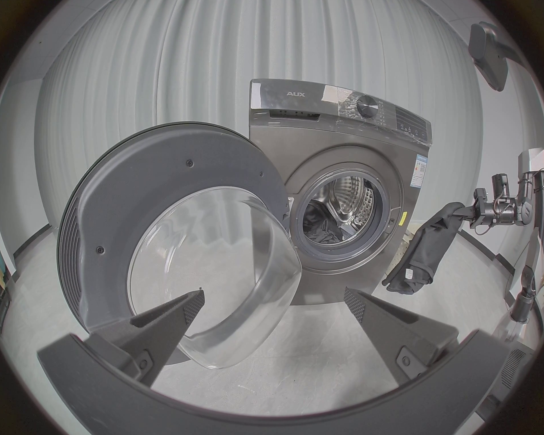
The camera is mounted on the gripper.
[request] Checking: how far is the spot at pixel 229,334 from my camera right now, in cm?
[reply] approximately 24.6 cm
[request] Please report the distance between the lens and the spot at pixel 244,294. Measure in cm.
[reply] approximately 32.6 cm
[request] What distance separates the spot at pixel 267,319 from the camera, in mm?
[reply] approximately 272 mm
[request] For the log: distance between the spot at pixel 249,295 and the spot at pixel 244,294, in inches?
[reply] approximately 0.8 in
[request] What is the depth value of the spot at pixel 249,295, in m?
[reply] approximately 0.341 m
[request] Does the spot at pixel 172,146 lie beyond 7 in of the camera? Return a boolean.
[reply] false
